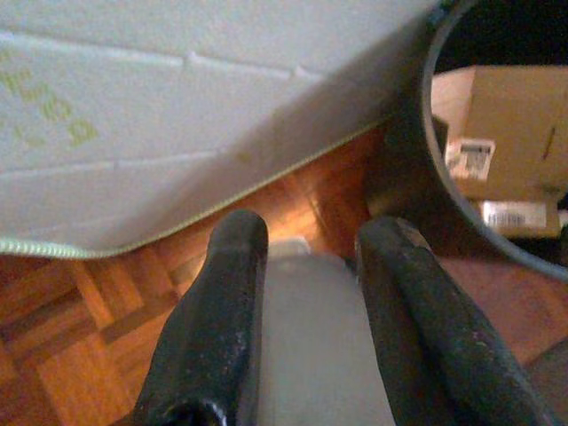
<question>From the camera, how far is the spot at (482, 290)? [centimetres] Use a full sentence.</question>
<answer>In camera coordinates, the spot at (482, 290) has a depth of 55.7 centimetres.</answer>
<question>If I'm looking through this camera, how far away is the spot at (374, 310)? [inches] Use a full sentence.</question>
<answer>The camera sees the spot at (374, 310) at a depth of 3.5 inches.</answer>
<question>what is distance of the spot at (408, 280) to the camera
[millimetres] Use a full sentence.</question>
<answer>The spot at (408, 280) is at a depth of 69 millimetres.</answer>
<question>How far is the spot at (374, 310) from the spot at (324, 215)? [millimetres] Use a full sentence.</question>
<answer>A string stretched from the spot at (374, 310) to the spot at (324, 215) would measure 471 millimetres.</answer>
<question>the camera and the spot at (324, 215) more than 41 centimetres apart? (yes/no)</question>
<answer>yes</answer>
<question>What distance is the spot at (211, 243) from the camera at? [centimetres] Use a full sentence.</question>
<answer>The estimated depth of the spot at (211, 243) from the camera is 8.5 centimetres.</answer>
